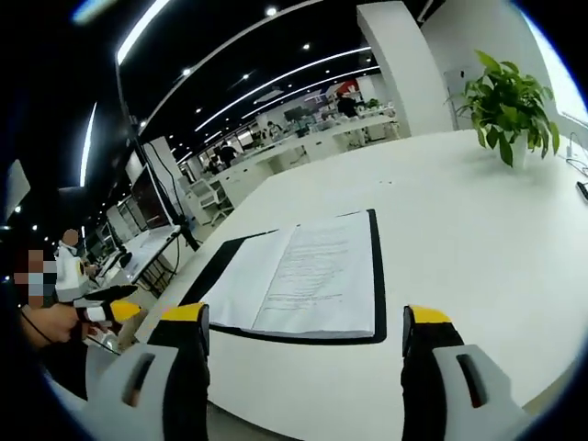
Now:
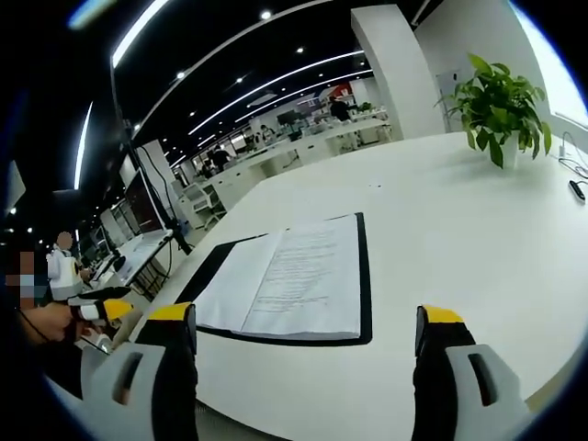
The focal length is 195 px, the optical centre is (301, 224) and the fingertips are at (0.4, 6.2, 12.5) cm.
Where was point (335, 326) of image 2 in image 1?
[348, 325]
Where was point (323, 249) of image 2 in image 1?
[335, 246]
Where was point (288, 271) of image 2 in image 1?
[299, 268]
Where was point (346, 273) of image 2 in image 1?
[360, 270]
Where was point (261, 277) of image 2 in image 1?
[272, 274]
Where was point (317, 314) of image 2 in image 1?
[330, 312]
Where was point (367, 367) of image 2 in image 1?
[378, 366]
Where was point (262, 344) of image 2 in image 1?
[273, 342]
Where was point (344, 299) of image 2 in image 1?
[358, 297]
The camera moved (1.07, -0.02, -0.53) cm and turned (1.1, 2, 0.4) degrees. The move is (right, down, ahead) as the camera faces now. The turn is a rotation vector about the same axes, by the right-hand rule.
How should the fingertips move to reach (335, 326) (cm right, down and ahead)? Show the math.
Match in image 1: (348, 325)
Lens distortion: too large to triangulate
Depth ~ 22.4 cm
Right of the camera ~ 4.3 cm
Down from the camera ~ 13.3 cm
From the fingertips = (right, down, depth) - fingertips = (4.3, 13.3, 22.4) - (0.4, 6.2, 12.5) = (3.9, 7.1, 9.9) cm
Would closing now pinch that exact spot? no
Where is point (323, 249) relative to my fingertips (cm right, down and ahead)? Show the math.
Match in image 1: (335, 246)
Lens distortion: small
Without the rotation = (335, 246) rotated by (-1.1, -2, -0.4) degrees = (328, 249)
Parallax in x = 328 - 323 = 5 px, too small to triangulate
Depth ~ 38.1 cm
Right of the camera = (x - centre x) * depth / focal length = (323 - 301) * 38.1 / 195 = 4.3 cm
Down from the camera = (y - centre y) * depth / focal length = (249 - 224) * 38.1 / 195 = 4.9 cm
From the fingertips = (right, down, depth) - fingertips = (4.3, 4.9, 38.1) - (0.4, 6.2, 12.5) = (3.9, -1.3, 25.6) cm
Would closing now pinch that exact spot? no
